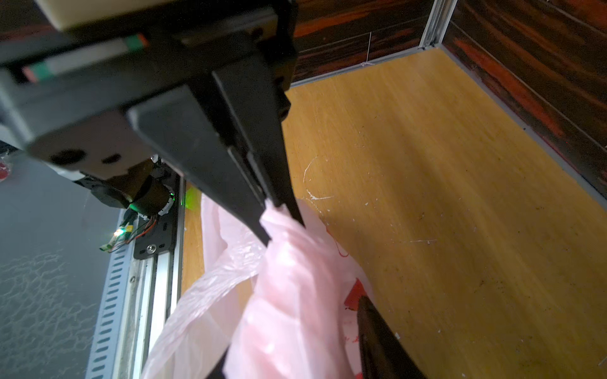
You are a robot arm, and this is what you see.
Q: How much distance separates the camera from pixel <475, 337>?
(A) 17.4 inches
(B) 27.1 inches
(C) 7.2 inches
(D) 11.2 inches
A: (D) 11.2 inches
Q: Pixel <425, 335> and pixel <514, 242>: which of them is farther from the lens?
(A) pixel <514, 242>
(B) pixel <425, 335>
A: (A) pixel <514, 242>
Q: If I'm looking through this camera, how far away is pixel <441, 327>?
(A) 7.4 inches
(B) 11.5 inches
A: (B) 11.5 inches
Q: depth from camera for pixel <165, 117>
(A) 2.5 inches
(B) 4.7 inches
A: (A) 2.5 inches
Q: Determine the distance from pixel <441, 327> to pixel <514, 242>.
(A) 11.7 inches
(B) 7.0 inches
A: (B) 7.0 inches
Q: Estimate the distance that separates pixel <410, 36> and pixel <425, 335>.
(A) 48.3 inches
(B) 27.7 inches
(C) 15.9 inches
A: (B) 27.7 inches
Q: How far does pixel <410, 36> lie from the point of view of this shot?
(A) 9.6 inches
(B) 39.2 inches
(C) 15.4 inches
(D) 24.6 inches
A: (D) 24.6 inches
